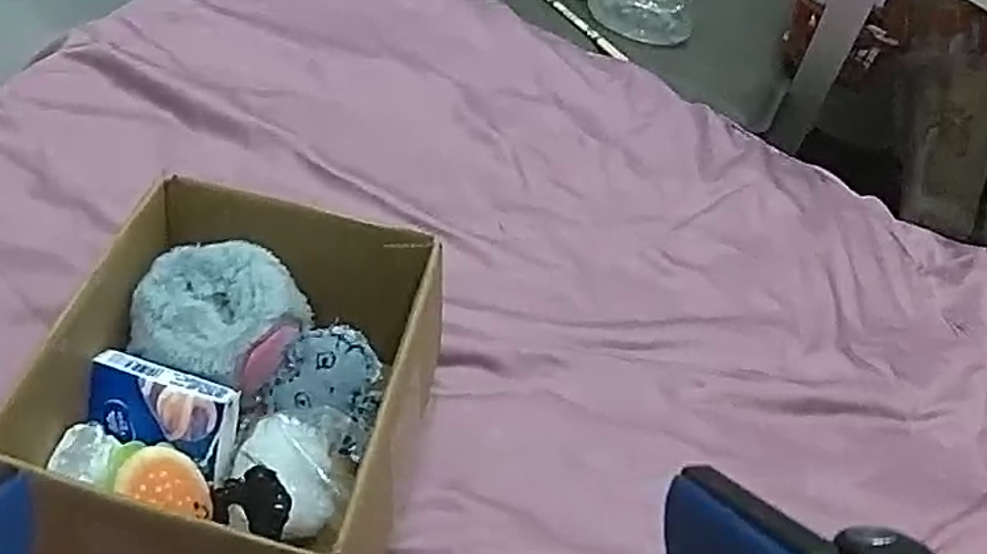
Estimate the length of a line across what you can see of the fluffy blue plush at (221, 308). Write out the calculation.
True size ≈ 7.2 cm
Endpoints: (139, 280), (279, 328)
Size in the image = sqrt((279 - 139)^2 + (328 - 280)^2) = 148 px
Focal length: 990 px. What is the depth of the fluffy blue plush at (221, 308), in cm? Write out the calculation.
Depth = focal length * true size / size in the image = 990 * 7.2 / 148 = 48.2 cm
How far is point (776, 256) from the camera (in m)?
0.654
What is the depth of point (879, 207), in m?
0.716
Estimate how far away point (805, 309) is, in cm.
61.7
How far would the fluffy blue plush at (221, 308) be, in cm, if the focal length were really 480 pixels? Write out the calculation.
Depth = focal length * true size / size in the image = 480 * 7.2 / 148 = 23.4 cm
